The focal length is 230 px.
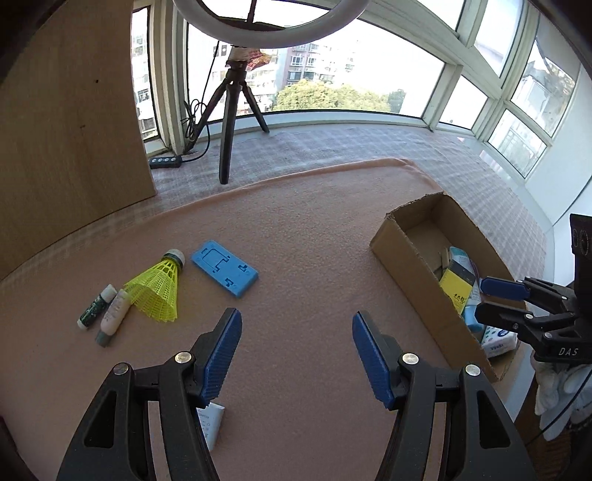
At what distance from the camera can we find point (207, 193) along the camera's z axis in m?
0.317

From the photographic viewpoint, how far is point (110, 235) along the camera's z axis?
248mm

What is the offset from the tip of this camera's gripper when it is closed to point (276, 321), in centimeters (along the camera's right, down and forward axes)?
(-2.2, 3.7, 9.9)

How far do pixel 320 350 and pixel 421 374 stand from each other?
0.549 ft

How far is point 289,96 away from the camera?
17.86 inches

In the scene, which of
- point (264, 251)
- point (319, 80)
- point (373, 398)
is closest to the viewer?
point (373, 398)

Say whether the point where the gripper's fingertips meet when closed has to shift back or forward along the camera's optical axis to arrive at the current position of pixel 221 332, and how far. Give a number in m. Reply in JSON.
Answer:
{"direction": "back", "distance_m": 0.039}

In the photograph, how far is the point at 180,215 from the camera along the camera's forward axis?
11.23 inches

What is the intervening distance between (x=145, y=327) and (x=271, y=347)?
139 millimetres

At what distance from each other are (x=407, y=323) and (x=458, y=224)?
20.1 cm

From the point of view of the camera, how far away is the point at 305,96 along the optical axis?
47.1 cm

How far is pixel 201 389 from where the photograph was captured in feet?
0.202

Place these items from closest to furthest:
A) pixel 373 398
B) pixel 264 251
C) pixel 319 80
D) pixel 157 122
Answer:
pixel 373 398 → pixel 264 251 → pixel 157 122 → pixel 319 80

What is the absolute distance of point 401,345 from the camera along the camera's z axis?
23.1 cm

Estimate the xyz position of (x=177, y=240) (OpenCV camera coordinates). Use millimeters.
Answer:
(-153, -16, 263)

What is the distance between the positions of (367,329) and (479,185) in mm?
753

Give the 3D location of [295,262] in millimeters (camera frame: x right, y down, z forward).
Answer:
(-2, 12, 272)

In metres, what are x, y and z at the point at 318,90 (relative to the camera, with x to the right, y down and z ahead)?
(0.052, -0.411, 0.471)

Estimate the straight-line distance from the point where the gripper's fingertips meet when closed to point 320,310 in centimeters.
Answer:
11.9

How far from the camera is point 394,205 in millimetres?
366

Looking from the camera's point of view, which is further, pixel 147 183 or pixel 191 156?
pixel 191 156

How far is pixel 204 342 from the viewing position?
84 mm

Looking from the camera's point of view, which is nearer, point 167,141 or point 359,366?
point 359,366

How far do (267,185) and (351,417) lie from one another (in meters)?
0.328

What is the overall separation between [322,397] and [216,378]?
0.527 feet

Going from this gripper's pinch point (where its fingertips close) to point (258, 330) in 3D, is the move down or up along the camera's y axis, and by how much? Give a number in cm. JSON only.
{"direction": "down", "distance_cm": 4.4}

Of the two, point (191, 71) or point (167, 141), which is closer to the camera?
point (191, 71)
